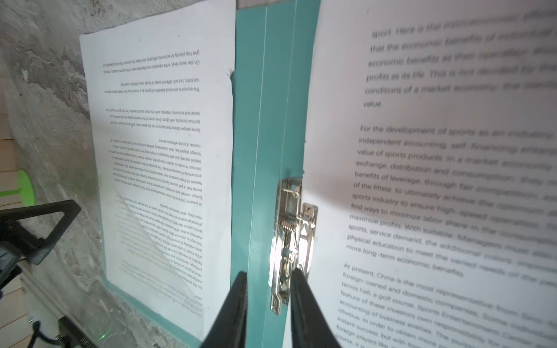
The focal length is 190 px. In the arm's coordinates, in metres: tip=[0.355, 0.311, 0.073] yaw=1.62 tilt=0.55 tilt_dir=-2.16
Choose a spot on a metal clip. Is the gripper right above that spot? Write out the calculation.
Metal clip: pixel (294, 216)
Where the gripper would land: (296, 233)
Error right in the picture ≈ 0.000 m
Error up in the picture ≈ 0.012 m
Picture right, in the arm's axes = (cos(yaw), sin(yaw)) = (cos(1.62), sin(1.62)) = (-0.049, 0.999)
Picture up, in the arm's axes = (-sin(yaw), cos(yaw)) = (-0.999, -0.049)
Move = error right × picture right + error up × picture up = 0.000 × (-0.049, 0.999) + 0.012 × (-0.999, -0.049) = (-0.012, -0.001) m
Goal = tip + move = (0.355, 0.311) + (-0.012, -0.001) = (0.343, 0.310) m
Length of the move = √((-0.012)² + (-0.001)²) = 0.012 m
Lined up (within 0.02 m)? 0.012 < 0.02, so yes
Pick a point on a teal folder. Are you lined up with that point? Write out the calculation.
Teal folder: pixel (275, 29)
Where the gripper would land: (296, 233)
Error right in the picture ≈ -0.016 m
Error up in the picture ≈ 0.131 m
Picture right, in the arm's axes = (cos(yaw), sin(yaw)) = (cos(1.62), sin(1.62)) = (-0.049, 0.999)
Picture up, in the arm's axes = (-sin(yaw), cos(yaw)) = (-0.999, -0.049)
Move = error right × picture right + error up × picture up = -0.016 × (-0.049, 0.999) + 0.131 × (-0.999, -0.049) = (-0.130, -0.022) m
Goal = tip + move = (0.355, 0.311) + (-0.130, -0.022) = (0.225, 0.289) m
Length of the move = √((-0.130)² + (-0.022)²) = 0.132 m
Lined up (within 0.02 m)? 0.132 ≥ 0.02, so no
